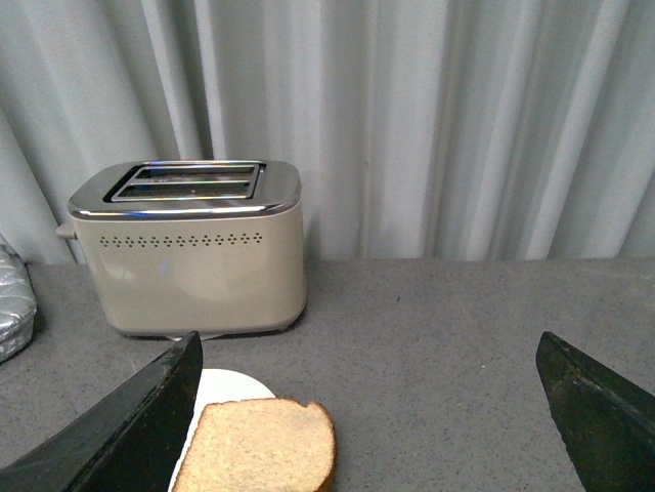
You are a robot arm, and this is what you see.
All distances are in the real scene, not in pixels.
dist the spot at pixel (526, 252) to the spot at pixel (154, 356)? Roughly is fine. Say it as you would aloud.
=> five hundred ninety-four millimetres
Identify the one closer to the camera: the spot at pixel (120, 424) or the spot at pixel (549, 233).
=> the spot at pixel (120, 424)
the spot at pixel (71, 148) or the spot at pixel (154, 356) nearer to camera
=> the spot at pixel (154, 356)
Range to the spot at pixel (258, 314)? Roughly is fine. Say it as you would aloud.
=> four hundred eighty-eight millimetres
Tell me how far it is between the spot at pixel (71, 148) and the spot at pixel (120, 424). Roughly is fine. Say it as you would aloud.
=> six hundred forty-seven millimetres
